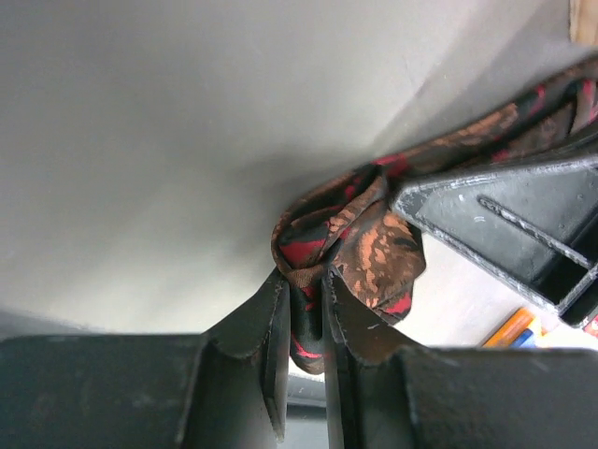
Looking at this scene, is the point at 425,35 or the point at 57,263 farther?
the point at 425,35

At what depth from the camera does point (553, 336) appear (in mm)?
480

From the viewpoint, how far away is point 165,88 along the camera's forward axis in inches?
4.19

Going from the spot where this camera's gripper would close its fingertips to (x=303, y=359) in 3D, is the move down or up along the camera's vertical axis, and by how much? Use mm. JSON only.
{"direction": "down", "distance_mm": 32}

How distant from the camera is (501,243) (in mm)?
156

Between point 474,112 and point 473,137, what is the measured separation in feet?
0.044

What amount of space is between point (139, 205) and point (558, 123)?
9.49 inches

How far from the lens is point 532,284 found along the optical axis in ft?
0.512

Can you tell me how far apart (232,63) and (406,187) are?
88 millimetres

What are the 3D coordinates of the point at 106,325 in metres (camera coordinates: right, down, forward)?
(-0.077, 0.039, 0.142)

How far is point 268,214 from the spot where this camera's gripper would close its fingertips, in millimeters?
29

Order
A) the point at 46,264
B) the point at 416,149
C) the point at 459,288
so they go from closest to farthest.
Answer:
the point at 46,264
the point at 416,149
the point at 459,288

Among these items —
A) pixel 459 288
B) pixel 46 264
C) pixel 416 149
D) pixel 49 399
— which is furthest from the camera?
pixel 459 288

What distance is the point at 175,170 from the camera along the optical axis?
0.122m

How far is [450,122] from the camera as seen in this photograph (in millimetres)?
185

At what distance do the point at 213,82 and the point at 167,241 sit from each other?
0.060 metres

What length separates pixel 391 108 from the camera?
15.8cm

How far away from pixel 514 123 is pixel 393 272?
0.113 meters

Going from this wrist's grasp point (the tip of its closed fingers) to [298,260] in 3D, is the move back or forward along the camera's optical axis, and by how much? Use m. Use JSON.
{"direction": "back", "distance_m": 0.022}

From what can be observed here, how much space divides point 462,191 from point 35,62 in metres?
0.150

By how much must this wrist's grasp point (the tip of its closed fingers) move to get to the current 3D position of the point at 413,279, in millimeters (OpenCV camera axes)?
(52, 7, 27)

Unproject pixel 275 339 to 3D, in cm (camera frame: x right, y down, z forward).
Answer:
(-0.6, 2.5, 8.0)

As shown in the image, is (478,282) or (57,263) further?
(478,282)

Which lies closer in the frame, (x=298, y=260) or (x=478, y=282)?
(x=298, y=260)

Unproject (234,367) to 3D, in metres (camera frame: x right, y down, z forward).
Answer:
(-0.008, 0.017, 0.044)

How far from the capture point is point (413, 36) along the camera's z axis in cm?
14.3

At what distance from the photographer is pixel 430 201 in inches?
6.19
